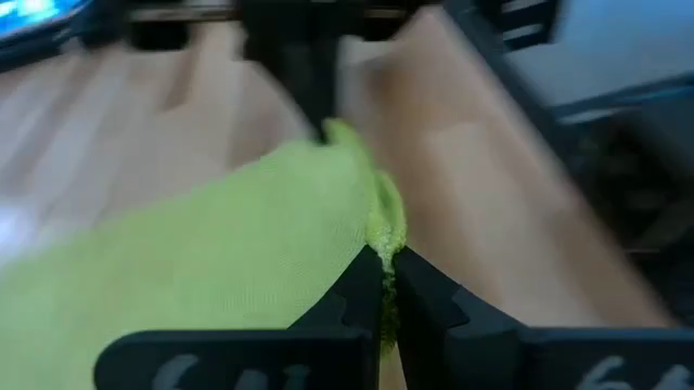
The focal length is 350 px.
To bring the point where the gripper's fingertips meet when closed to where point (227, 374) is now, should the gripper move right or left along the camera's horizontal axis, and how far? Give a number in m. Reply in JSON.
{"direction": "left", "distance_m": 0.023}

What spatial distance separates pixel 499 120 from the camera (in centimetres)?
20.9

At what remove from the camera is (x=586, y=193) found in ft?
0.538

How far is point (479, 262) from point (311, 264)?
0.257ft

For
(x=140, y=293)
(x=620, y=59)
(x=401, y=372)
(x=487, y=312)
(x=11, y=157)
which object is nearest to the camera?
(x=487, y=312)

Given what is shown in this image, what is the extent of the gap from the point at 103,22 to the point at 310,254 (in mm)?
467

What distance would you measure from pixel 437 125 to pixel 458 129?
13 millimetres

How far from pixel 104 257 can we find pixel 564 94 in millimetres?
293

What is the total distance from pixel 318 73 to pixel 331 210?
7.8 cm

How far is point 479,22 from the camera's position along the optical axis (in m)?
0.284

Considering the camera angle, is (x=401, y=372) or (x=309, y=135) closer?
(x=401, y=372)

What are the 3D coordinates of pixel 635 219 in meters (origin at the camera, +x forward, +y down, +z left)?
(0.128, 0.007, -0.105)

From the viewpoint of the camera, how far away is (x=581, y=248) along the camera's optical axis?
0.150 m

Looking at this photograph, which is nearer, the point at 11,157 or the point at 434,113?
the point at 434,113

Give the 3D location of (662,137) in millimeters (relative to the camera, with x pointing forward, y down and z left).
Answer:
(113, -20, -101)

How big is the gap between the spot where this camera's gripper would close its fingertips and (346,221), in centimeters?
7.2

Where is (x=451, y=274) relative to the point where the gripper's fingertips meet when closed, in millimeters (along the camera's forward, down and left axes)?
(46, 14, -35)

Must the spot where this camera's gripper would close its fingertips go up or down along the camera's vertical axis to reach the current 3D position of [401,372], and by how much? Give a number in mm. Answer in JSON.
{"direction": "down", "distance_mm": 48}

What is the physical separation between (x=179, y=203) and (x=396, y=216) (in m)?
0.159

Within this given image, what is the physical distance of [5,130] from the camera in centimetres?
35.3

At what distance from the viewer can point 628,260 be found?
14.1 cm

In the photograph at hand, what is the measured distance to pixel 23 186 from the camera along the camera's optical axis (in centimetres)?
27.9

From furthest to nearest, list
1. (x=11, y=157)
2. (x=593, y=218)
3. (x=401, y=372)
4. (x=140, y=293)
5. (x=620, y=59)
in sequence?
(x=11, y=157)
(x=620, y=59)
(x=140, y=293)
(x=593, y=218)
(x=401, y=372)

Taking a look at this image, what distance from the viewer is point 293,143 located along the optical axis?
0.769 feet

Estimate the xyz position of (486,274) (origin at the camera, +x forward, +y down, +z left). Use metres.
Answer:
(0.152, 0.033, -0.059)

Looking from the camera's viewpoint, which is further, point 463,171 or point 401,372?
point 463,171

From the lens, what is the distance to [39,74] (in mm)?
438
